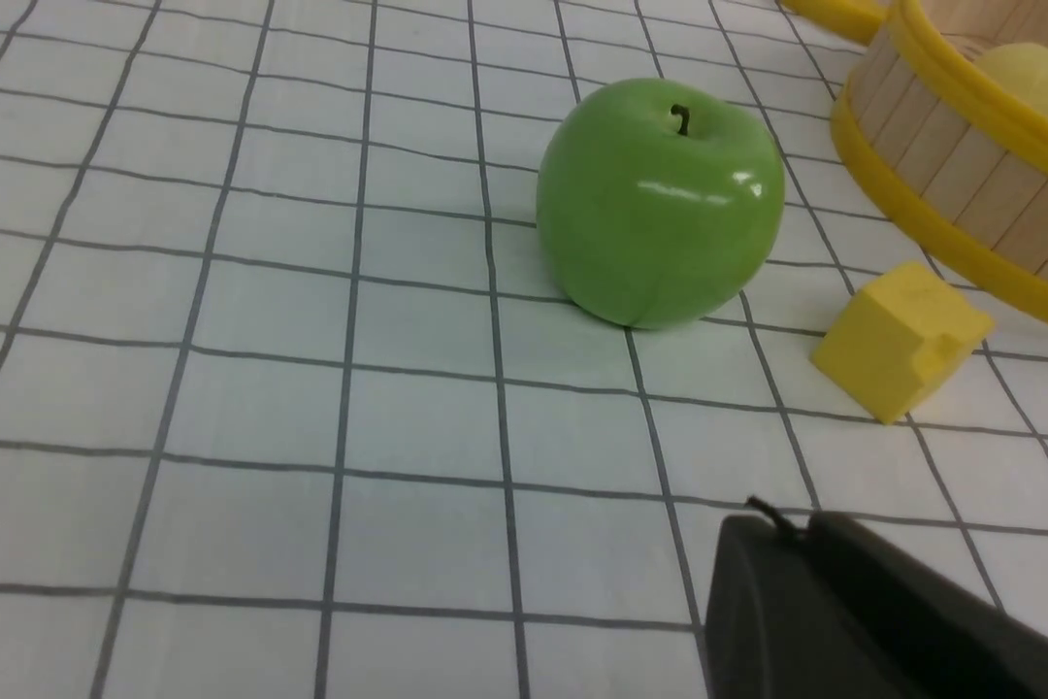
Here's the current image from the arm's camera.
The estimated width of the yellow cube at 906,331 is 4.8 centimeters.
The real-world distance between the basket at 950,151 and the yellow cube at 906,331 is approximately 12.3 centimeters.
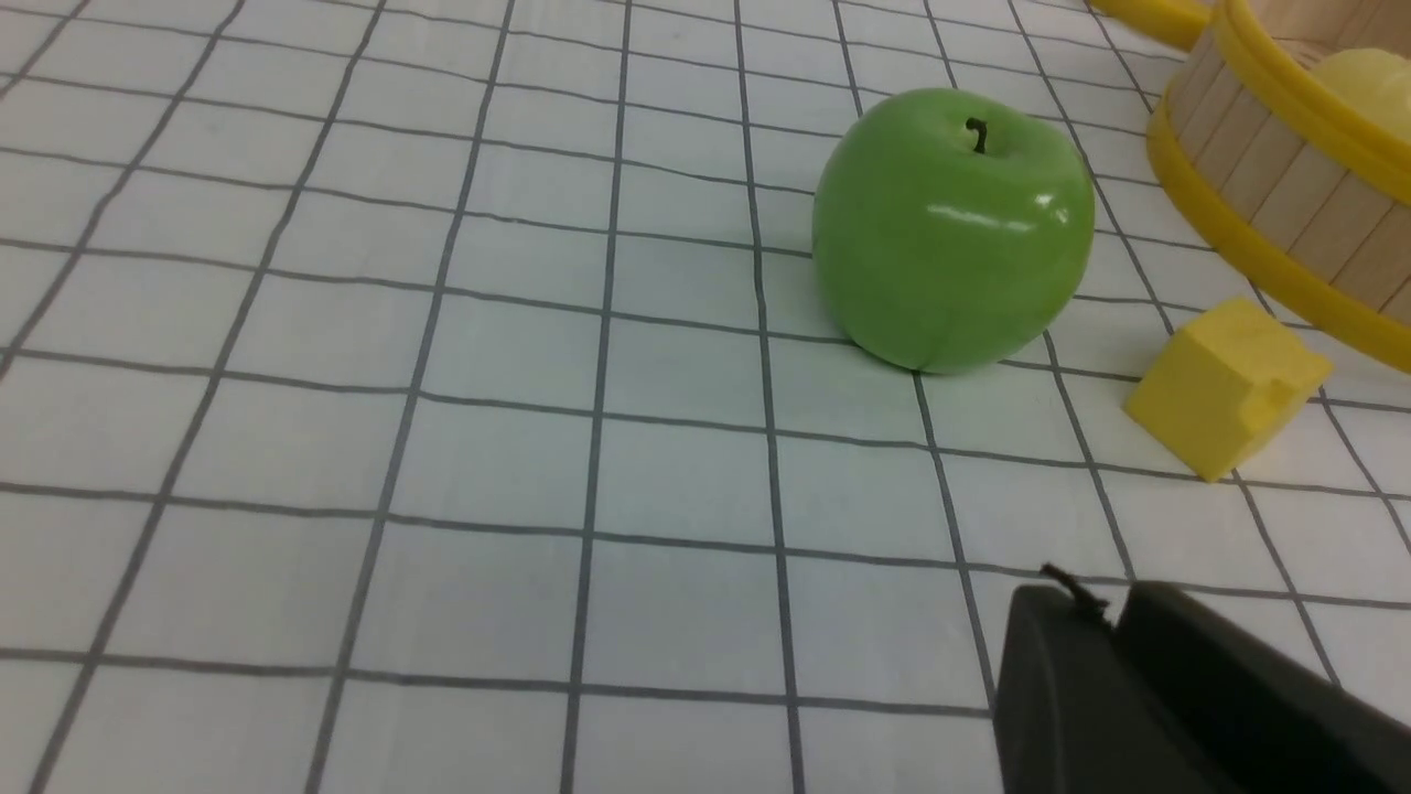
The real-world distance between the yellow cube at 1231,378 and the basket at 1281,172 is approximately 12.3 centimeters.
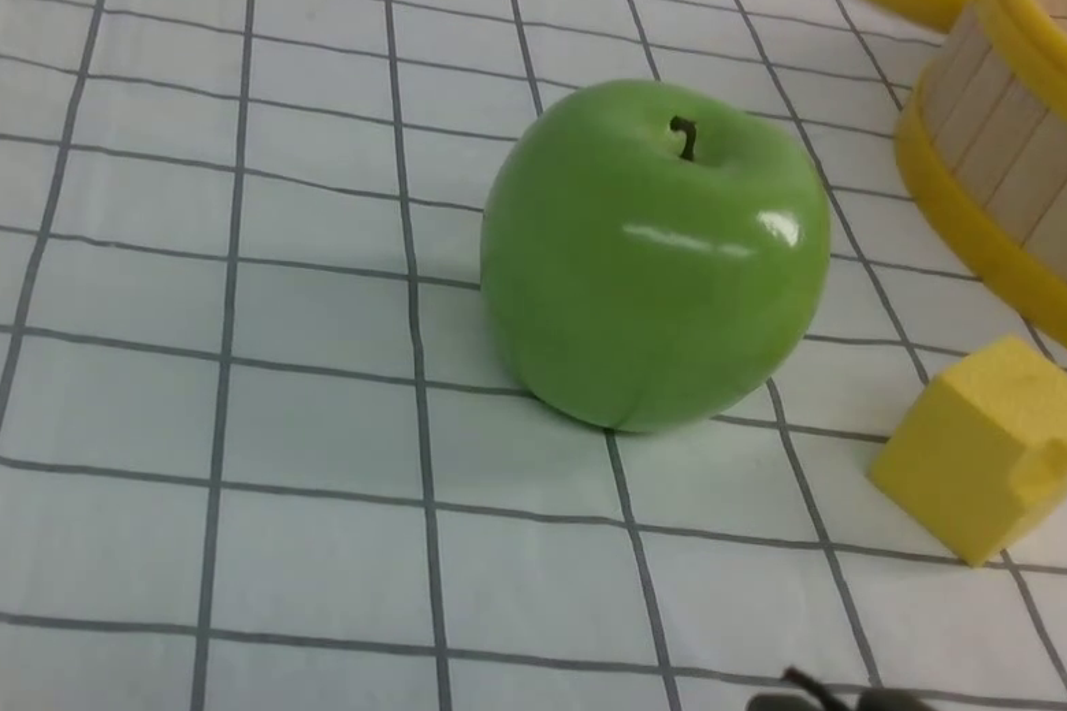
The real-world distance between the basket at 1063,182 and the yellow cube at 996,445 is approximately 12.4 centimeters.
